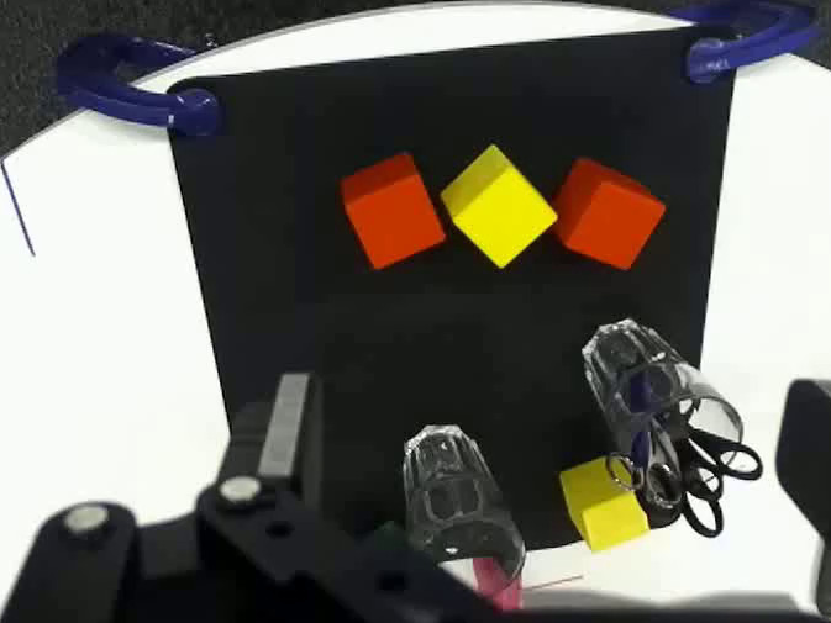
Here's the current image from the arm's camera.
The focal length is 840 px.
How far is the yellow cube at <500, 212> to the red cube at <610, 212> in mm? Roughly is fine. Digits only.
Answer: 72
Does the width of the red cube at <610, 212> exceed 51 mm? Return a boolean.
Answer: true
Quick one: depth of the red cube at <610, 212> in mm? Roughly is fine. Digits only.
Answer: 538
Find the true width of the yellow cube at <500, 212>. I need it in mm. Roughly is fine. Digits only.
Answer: 64
